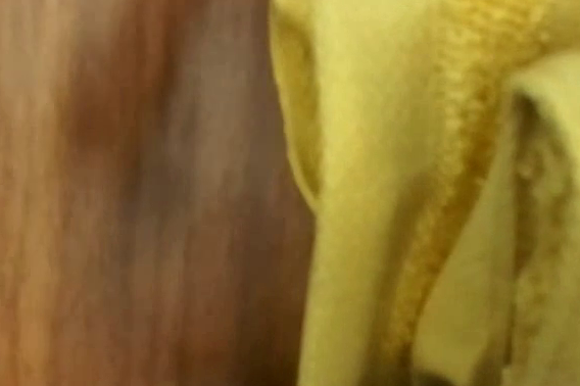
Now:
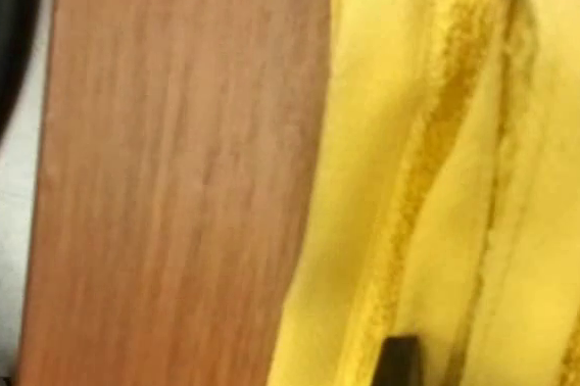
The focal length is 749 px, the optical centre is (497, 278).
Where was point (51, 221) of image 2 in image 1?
out of view
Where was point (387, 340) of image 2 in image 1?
moved
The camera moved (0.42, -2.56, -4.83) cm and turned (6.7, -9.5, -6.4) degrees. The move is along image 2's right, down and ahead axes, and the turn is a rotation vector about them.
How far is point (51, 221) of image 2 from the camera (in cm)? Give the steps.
In image 1: out of view, so can't triangulate
Depth ≈ 17.7 cm
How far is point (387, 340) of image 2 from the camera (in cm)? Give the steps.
In image 1: it moved, so can't triangulate
Depth ≈ 15.2 cm
